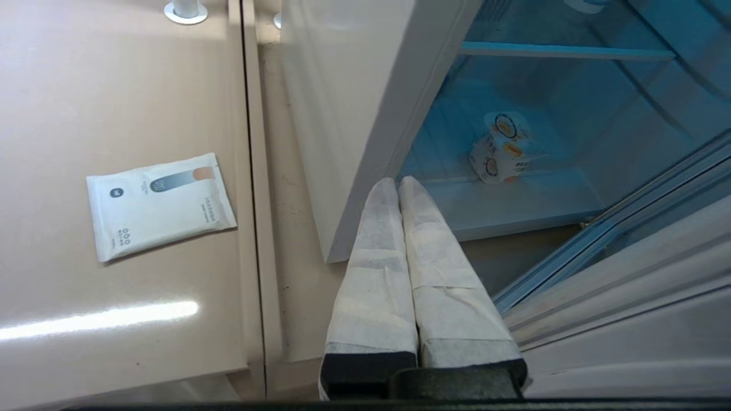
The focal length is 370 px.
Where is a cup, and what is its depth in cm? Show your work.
Pixel: (502, 151)
Edge pixels: (489, 113), (510, 180)
Apparent span = sqrt((510 - 489)**2 + (180 - 113)**2) = 70 px
Real span ~ 7.8 cm
Depth = focal length * real span / apparent span = 370 * 7.8 / 70 = 41.2 cm
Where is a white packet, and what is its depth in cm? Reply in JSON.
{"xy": [159, 203], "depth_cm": 38.7}
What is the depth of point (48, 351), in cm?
30.4
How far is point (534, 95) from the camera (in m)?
0.526
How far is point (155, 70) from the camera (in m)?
0.486
